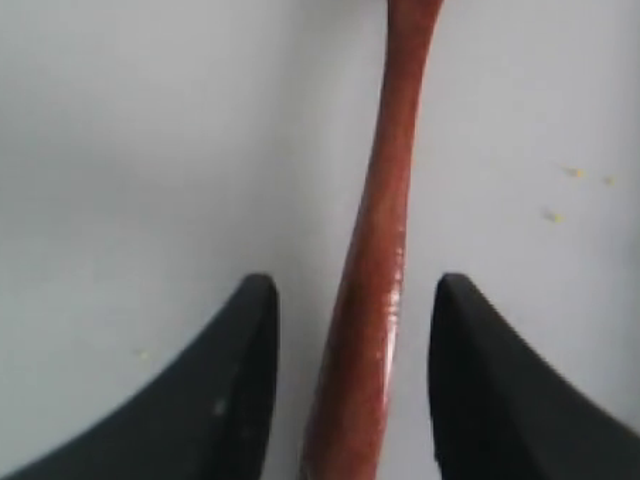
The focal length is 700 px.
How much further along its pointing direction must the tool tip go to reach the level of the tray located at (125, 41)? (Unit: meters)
0.039
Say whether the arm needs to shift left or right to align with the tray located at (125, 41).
left
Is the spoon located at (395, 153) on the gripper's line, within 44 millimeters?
yes
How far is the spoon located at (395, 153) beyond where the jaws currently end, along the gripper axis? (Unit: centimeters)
1.6
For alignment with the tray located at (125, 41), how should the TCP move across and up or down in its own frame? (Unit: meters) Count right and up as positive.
[-0.047, 0.041]
